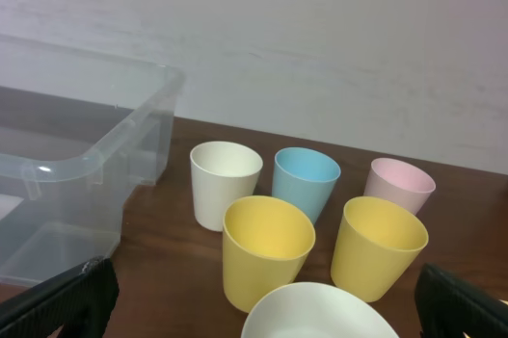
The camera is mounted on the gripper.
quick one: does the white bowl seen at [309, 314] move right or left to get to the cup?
Right.

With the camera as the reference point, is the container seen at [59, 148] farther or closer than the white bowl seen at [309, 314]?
Farther.

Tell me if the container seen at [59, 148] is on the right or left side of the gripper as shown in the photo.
Left.

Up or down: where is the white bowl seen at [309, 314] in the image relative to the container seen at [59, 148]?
Down.

